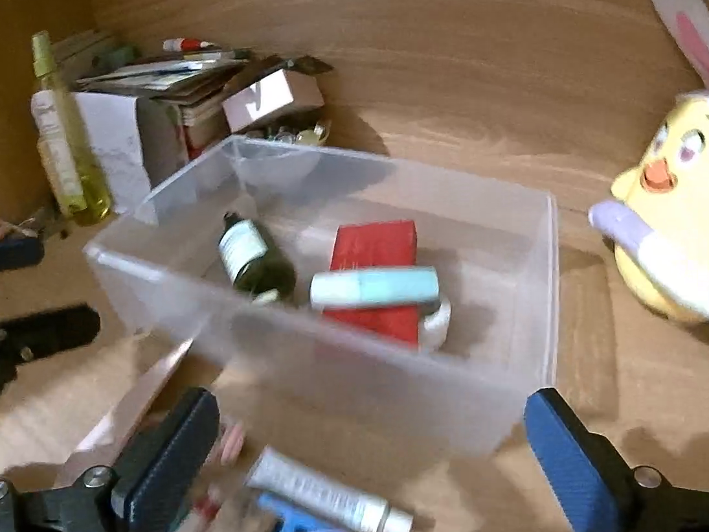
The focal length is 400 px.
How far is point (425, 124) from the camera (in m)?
0.362
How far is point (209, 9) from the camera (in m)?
0.334
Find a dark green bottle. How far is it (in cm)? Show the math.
Position in the image: (259, 269)
Edge pixels: (229, 275), (275, 243)
Apparent size = √((275 − 229)² + (275 − 243)²) = 56 px
True size ≈ 3.6 cm
Distance = focal length × true size / apparent size = 400 × 3.6 / 56 = 25.7 cm
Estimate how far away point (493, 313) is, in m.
0.266
